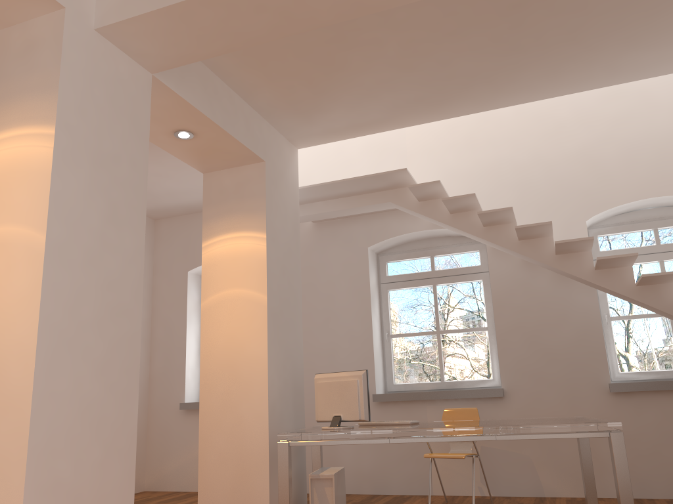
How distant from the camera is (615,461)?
142 inches

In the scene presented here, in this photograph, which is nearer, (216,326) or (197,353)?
(216,326)

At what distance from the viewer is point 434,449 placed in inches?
231

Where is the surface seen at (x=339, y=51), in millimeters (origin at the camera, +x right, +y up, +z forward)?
(21, 1448, 4203)

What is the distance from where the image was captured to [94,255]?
3006 millimetres

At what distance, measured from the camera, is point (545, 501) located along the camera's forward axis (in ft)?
17.2

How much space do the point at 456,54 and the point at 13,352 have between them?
136 inches

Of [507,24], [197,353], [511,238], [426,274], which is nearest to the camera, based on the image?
[507,24]

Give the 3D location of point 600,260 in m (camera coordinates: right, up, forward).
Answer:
(2.13, -0.07, 4.70)

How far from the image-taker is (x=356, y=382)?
4.35 m

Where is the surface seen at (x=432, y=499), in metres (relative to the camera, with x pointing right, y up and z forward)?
(0.92, -2.36, 5.55)

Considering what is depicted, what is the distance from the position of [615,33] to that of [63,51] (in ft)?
11.8

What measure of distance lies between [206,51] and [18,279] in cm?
167

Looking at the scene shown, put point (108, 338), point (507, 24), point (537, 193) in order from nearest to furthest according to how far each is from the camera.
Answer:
1. point (108, 338)
2. point (507, 24)
3. point (537, 193)

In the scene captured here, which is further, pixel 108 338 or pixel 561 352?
pixel 561 352

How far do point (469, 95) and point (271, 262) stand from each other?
7.14ft

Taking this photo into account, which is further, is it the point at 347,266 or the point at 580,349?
the point at 347,266

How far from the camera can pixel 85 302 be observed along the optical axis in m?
2.90

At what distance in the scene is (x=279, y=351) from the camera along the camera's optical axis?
486cm

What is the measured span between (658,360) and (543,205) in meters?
2.83

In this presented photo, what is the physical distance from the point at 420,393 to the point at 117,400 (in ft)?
11.9

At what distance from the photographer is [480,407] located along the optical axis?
5806mm

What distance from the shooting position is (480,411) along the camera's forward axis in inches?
228
